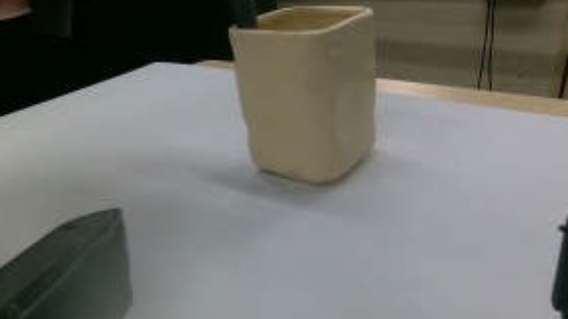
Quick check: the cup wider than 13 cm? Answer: no
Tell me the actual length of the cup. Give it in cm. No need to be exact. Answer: 13 cm
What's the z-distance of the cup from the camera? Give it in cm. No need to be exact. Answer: 26 cm
